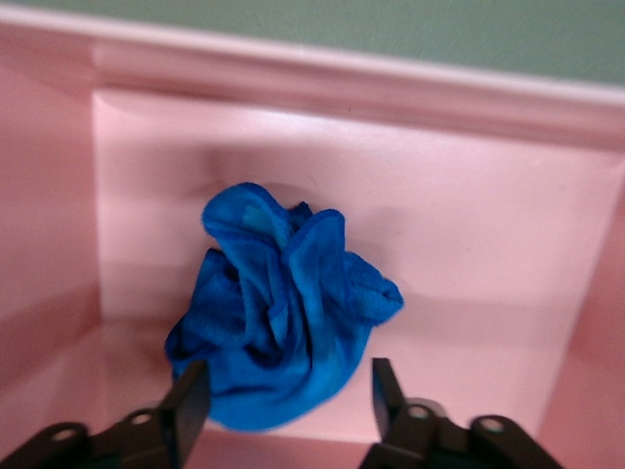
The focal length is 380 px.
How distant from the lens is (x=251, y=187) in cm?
20.1

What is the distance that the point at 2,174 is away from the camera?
0.155 metres

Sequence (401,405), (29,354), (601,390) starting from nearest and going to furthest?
(401,405) → (29,354) → (601,390)

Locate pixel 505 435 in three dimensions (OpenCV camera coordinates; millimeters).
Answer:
(50, 52, 98)

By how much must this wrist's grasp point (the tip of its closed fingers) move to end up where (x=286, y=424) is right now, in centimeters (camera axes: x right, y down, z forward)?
(-0.9, 7.0, 9.5)

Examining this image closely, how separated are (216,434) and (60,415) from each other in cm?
9.5

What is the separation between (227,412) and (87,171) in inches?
6.44

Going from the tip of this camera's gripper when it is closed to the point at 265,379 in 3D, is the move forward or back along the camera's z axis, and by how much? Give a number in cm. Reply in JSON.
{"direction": "forward", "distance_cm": 5.1}

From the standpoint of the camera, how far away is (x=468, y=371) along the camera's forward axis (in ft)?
0.810

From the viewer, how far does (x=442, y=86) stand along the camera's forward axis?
107 mm

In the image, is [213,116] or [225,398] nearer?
[213,116]

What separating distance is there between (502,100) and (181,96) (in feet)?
0.503

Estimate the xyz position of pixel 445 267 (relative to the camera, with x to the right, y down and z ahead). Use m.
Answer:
(0.078, 0.019, 0.225)

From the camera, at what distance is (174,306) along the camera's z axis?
0.233 metres

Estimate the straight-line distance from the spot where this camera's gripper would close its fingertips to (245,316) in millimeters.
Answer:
50

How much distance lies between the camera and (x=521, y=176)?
0.686 feet

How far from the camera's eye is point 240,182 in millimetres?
211

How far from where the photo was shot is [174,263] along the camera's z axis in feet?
0.737

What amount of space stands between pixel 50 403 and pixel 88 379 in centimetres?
3.0

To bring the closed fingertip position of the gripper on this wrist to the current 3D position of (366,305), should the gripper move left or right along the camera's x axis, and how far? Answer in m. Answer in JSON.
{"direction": "right", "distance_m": 0.040}

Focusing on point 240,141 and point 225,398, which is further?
point 225,398

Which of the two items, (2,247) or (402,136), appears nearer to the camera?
(2,247)

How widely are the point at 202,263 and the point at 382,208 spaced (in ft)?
0.354

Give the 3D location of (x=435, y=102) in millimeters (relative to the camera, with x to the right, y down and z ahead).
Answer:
(46, -52, 145)

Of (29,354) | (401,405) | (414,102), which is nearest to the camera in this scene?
(401,405)

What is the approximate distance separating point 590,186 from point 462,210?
0.072 meters

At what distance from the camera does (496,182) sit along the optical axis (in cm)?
21.0
